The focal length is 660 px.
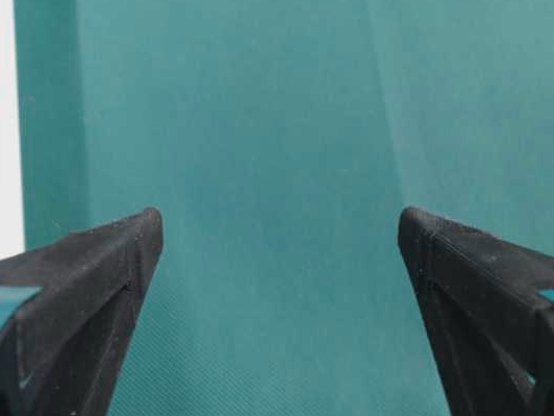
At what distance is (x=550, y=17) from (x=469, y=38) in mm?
35

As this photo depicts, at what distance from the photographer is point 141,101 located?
279mm

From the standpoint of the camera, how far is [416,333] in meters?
0.255

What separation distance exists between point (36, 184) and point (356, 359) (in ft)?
0.475

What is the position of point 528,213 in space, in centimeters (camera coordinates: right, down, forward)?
(9.8, 0.2, 26.5)

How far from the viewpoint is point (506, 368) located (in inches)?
4.43

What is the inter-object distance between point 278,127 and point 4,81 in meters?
0.106

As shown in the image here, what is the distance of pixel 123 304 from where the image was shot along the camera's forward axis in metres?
0.134

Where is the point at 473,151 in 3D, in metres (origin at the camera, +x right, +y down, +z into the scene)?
(0.078, -0.023, 0.271)

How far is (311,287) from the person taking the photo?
0.260 meters

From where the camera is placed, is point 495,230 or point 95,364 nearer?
point 95,364

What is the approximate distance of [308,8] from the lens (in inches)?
11.30

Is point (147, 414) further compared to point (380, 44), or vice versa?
point (380, 44)

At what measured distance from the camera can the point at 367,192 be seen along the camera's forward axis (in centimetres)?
26.8

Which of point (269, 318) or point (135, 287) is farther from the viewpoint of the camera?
point (269, 318)

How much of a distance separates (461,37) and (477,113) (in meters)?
0.034

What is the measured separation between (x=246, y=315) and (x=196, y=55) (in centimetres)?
11.1

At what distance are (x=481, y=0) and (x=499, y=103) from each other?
4.7 centimetres

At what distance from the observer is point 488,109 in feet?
0.901

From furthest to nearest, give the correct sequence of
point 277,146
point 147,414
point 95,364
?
point 277,146 > point 147,414 > point 95,364

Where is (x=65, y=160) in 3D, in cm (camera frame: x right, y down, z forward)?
(-8.7, -2.0, 27.4)

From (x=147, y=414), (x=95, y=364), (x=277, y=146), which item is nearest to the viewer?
(x=95, y=364)

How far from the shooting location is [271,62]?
28.2 centimetres
